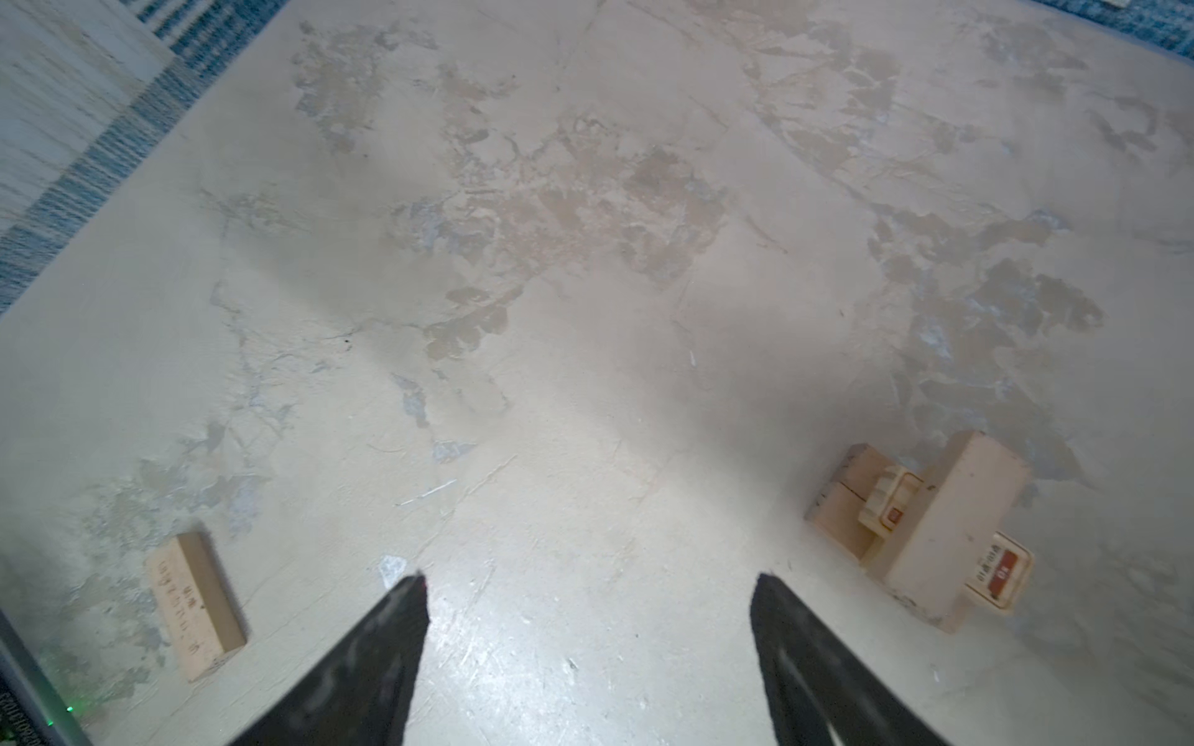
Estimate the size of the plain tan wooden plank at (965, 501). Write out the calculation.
True size ≈ 7.4 cm
Edges: (901, 600), (1002, 446)
Size in pixels = √((1002 - 901)² + (600 - 446)²) = 184 px
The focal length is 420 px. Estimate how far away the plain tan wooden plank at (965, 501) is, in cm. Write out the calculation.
Depth = focal length · true size / size in pixels = 420 · 7.4 / 184 = 16.9 cm
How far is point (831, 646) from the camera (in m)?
0.072
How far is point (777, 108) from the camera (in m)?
0.294
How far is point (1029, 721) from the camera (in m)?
0.200
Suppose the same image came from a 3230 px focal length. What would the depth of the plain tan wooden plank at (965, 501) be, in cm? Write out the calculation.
Depth = focal length · true size / size in pixels = 3230 · 7.4 / 184 = 129.9 cm
